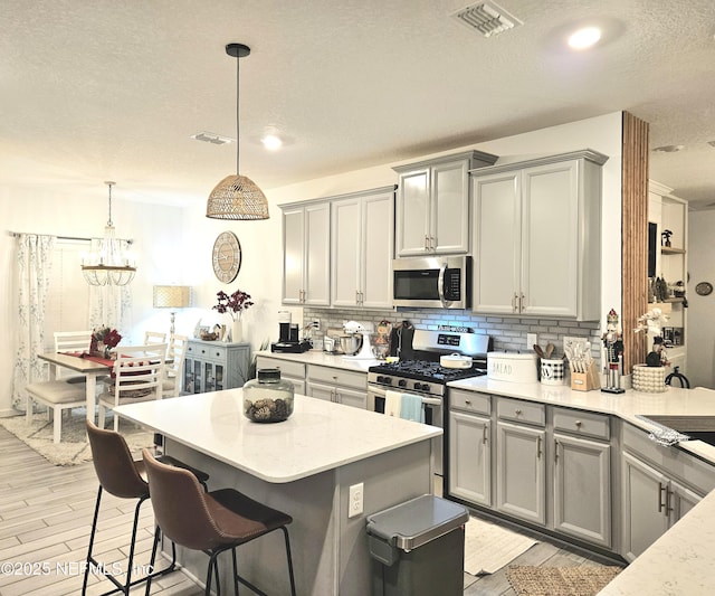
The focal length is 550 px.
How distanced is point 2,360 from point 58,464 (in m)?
2.41

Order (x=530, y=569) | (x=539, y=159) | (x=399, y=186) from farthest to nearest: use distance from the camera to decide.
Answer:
(x=399, y=186) → (x=539, y=159) → (x=530, y=569)

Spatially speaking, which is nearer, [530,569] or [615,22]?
[615,22]

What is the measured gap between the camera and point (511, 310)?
12.5 feet

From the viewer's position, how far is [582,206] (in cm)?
346

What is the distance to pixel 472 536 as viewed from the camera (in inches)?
133

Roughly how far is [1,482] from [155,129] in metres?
3.00

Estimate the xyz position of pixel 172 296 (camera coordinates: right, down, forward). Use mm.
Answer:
(-2425, -15, 7238)

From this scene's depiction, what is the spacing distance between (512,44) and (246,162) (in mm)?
3107

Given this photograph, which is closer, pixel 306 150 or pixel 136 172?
pixel 306 150

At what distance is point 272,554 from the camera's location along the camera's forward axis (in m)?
2.45

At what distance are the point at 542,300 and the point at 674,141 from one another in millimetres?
1858

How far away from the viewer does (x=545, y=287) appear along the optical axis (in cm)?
363

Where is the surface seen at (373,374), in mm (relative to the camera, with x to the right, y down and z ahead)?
(125, 588, 4270)

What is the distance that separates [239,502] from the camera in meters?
2.31

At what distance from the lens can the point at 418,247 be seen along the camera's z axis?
14.3 feet

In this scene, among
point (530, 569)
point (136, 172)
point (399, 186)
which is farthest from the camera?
point (136, 172)

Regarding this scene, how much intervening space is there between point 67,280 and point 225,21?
5428 millimetres

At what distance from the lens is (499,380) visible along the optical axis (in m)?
3.81

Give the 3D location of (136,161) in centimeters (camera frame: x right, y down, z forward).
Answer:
(-208, -128, 519)

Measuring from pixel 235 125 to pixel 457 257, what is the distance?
6.22 feet

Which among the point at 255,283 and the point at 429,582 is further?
the point at 255,283

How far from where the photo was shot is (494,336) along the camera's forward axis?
4273 mm
